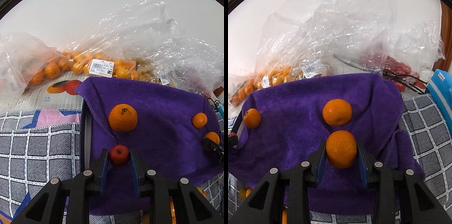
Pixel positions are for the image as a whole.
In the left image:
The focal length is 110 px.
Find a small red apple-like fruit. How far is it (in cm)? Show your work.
Pixel: (119, 155)
Endpoints: (119, 144), (119, 166)
Apparent size = 166 - 144 = 22 px
True size ~ 2.4 cm
Depth = focal length * true size / apparent size = 110 * 2.4 / 22 = 12.0 cm
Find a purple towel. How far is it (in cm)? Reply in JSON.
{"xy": [156, 111], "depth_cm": 20.9}
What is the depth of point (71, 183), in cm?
6.7
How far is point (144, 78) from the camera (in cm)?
23.8
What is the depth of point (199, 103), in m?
0.243
